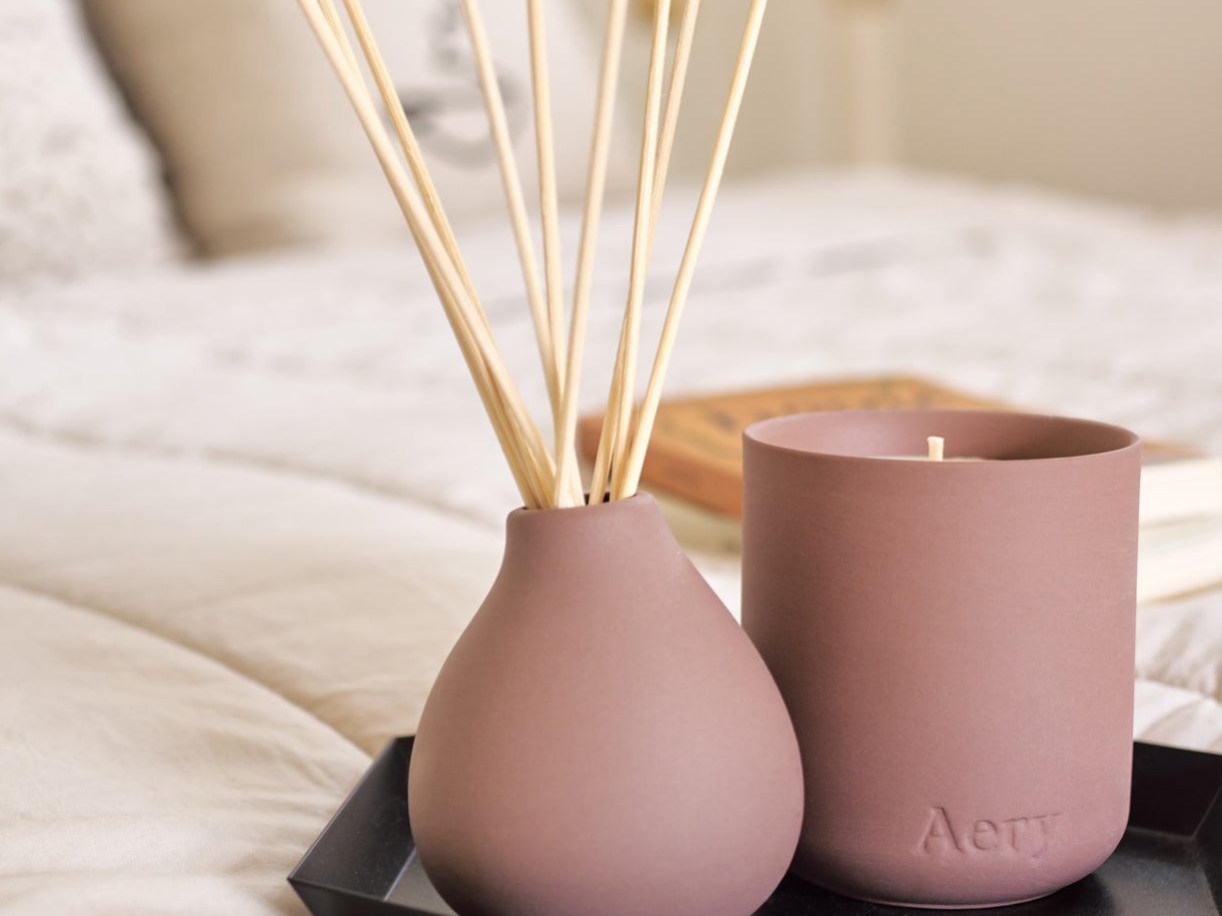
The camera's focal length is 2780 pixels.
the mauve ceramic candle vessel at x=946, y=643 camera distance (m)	0.61
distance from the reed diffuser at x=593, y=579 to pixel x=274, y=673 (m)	0.20
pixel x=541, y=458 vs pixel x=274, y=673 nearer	pixel x=541, y=458
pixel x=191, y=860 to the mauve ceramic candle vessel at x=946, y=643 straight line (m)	0.19
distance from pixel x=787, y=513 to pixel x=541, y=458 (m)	0.06
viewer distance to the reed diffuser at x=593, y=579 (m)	0.60
